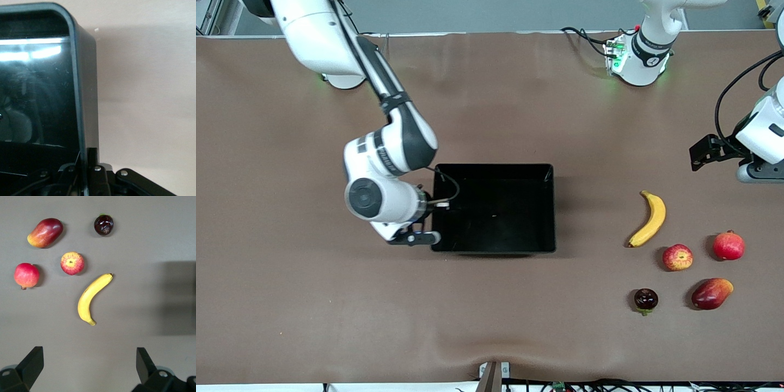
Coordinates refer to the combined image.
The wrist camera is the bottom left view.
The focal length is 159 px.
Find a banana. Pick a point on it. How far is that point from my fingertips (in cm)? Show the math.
Where the fingertips would meet: at (89, 355), depth ~ 16.4 cm
Banana: at (85, 299), depth ~ 52.3 cm
Ahead = object depth - fingertip depth = 52.3 - 16.4 = 35.9 cm
Right of the fingertips ~ -3.6 cm
Down from the fingertips ~ -5.0 cm
Distance = sqrt(ahead**2 + right**2 + down**2) = sqrt(35.9**2 + (-3.6)**2 + (-5.0)**2) = 36.4 cm
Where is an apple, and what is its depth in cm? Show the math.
Pixel: (72, 263)
Edges: (60, 263), (84, 263)
Size in the image = 84 - 60 = 24 px
Actual size ~ 7.2 cm
Distance from the camera = focal length * actual size / size in the image = 159 * 7.2 / 24 = 47.7 cm
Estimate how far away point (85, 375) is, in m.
0.607
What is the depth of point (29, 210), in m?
0.521
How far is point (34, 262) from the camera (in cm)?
54.8
